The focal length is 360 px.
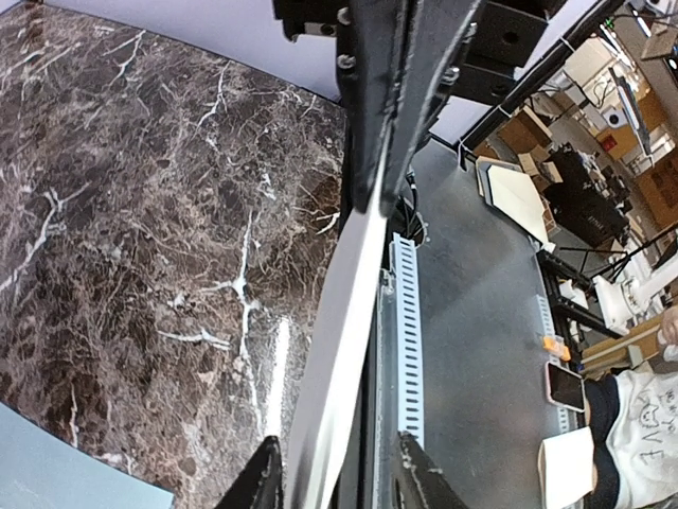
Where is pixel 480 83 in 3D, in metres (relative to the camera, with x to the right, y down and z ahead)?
(0.060, -0.069, 0.125)

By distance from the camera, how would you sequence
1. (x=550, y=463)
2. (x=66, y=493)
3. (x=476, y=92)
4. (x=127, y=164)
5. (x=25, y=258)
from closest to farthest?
(x=476, y=92) → (x=66, y=493) → (x=25, y=258) → (x=127, y=164) → (x=550, y=463)

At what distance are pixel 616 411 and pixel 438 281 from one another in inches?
24.70

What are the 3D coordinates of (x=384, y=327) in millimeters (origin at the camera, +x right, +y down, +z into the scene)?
(65, 85, 431)

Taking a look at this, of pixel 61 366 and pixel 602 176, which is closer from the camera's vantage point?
pixel 61 366

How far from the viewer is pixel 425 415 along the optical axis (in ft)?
1.296

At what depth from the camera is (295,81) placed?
646 millimetres

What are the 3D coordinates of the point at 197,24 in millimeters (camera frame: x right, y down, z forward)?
(-243, -423, 544)

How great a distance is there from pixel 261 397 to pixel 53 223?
275 mm

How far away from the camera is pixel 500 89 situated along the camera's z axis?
4.98 inches

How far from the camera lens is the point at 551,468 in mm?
428

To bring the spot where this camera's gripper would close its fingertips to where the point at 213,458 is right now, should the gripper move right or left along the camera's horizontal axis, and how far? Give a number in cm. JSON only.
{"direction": "left", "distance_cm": 10.4}

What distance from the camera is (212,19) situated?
54.0cm

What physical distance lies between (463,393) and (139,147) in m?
0.520

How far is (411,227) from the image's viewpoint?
551mm

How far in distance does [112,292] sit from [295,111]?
0.406m

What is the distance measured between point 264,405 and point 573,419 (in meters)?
0.590

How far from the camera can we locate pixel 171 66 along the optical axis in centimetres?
48.6

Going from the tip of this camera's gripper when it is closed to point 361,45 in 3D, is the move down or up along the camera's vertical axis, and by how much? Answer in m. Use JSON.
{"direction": "up", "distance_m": 0.106}

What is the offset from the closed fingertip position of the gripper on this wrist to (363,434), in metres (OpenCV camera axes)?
(0.033, 0.131, 0.255)

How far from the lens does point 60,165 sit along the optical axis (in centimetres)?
32.6

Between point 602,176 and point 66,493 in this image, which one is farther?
point 602,176

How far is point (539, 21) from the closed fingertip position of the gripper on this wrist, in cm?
15.3

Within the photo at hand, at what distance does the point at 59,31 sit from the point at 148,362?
568 mm

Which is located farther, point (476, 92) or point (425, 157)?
point (425, 157)

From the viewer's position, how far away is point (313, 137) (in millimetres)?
553

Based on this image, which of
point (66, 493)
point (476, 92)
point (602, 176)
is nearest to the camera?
point (476, 92)
